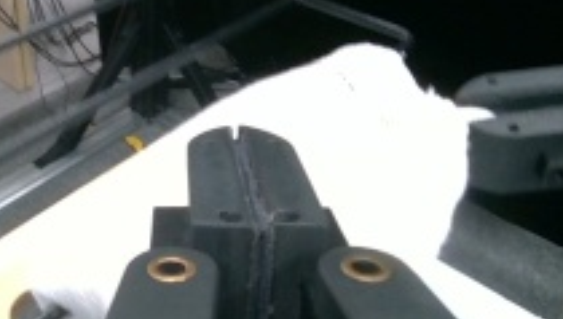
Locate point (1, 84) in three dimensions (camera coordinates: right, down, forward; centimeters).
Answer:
(-82.6, -22.2, 160.3)

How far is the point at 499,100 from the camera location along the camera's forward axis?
0.180m

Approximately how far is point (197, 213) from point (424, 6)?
1.205m

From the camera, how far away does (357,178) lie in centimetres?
15.9

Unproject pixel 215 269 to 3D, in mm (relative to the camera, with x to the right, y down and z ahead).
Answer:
(-8, 13, 68)

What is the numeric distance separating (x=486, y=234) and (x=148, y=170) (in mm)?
1255

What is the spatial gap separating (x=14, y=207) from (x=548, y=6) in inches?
46.64

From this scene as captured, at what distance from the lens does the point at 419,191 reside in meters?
0.165

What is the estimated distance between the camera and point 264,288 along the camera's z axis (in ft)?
0.264

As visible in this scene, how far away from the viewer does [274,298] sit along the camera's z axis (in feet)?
0.266

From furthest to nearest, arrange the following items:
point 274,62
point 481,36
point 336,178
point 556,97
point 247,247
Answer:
point 274,62 → point 481,36 → point 556,97 → point 336,178 → point 247,247

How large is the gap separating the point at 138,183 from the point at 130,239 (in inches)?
0.87

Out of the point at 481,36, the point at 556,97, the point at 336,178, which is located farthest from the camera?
the point at 481,36

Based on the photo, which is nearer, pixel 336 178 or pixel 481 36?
pixel 336 178

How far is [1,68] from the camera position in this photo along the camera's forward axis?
159.8 cm

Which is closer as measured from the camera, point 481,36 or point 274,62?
point 481,36

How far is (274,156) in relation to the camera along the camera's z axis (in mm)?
99

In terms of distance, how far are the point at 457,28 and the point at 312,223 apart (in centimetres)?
118.6

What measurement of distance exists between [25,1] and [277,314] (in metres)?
1.587

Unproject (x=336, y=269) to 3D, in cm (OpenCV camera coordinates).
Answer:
(0.6, 1.3, 7.1)

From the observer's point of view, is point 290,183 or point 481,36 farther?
point 481,36

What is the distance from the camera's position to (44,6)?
5.124 feet

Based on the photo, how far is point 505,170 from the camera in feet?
0.572
